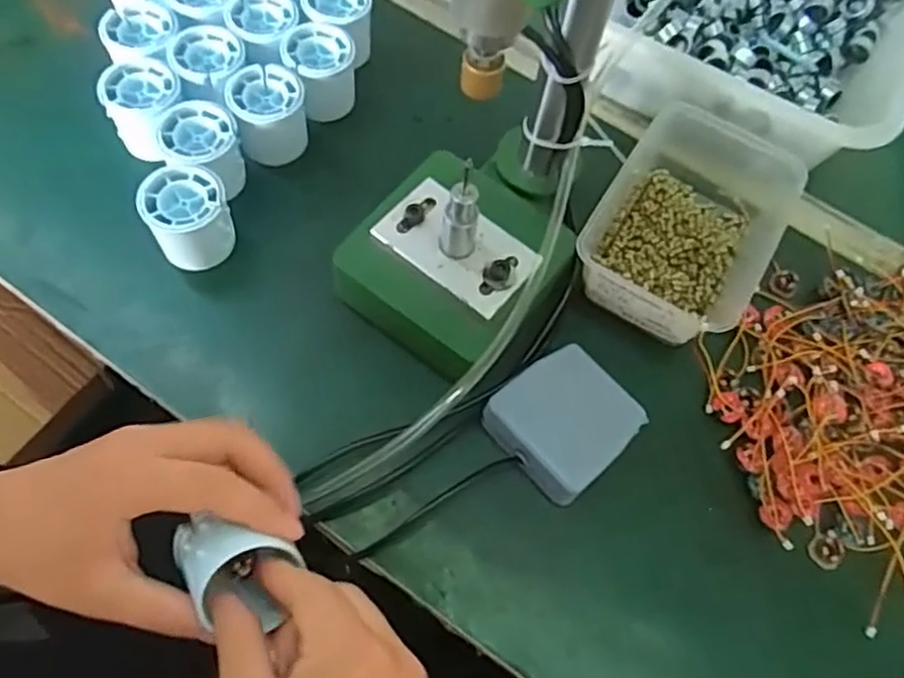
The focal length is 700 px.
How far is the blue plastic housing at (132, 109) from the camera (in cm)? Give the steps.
Opposite edges: (142, 57), (142, 160)
Real size: about 7.7 cm
Size in pixels = 160 - 57 = 103 px
Distance from the camera = focal length * real size / size in pixels = 700 * 7.7 / 103 = 52.3 cm
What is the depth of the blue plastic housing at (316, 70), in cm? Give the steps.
Opposite edges: (317, 22), (317, 122)
Real size: about 7.8 cm
Size in pixels = 122 - 22 = 100 px
Distance from the camera = focal length * real size / size in pixels = 700 * 7.8 / 100 = 54.6 cm
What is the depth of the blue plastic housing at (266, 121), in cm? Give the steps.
Opposite edges: (267, 63), (267, 166)
Real size: about 7.7 cm
Size in pixels = 166 - 63 = 103 px
Distance from the camera = focal length * real size / size in pixels = 700 * 7.7 / 103 = 52.3 cm
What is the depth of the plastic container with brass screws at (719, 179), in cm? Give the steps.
Opposite edges: (741, 128), (633, 325)
Real size: about 16.5 cm
Size in pixels = sqrt((741 - 633)^2 + (325 - 128)^2) = 225 px
Distance from the camera = focal length * real size / size in pixels = 700 * 16.5 / 225 = 51.3 cm
